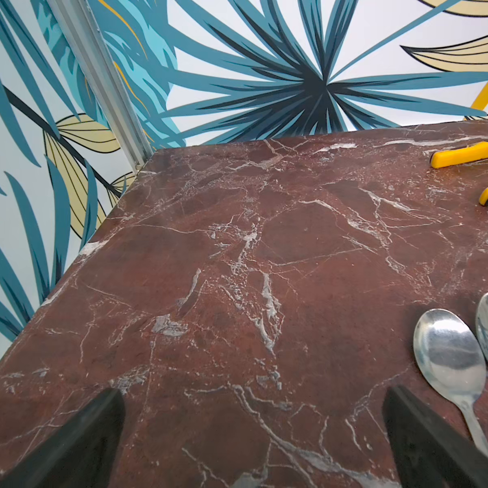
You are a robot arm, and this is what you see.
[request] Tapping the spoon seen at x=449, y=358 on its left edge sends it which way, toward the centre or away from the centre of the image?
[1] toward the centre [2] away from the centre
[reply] 2
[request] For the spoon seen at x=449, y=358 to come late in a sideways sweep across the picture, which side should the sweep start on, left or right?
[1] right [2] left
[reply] 2
